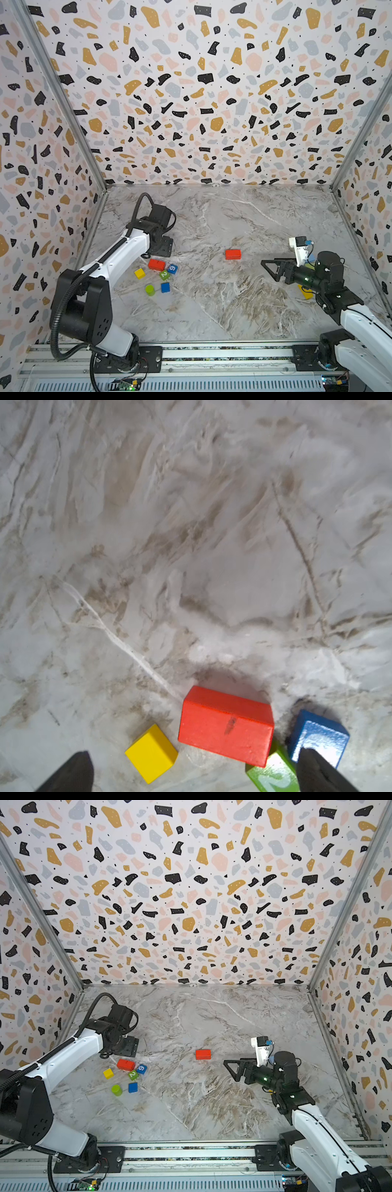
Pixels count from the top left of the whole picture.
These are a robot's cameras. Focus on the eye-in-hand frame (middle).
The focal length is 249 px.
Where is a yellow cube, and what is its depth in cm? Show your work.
Location: (151, 754)
Edge pixels: (139, 737), (166, 771)
Size in the image = √((166 − 139)² + (771 − 737)²) = 43 px
Actual size ≈ 3.2 cm
Distance from the camera = focal length × actual size / size in the image = 249 × 3.2 / 43 = 18.5 cm
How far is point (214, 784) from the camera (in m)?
0.20
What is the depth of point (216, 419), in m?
0.17
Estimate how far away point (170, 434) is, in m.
0.18
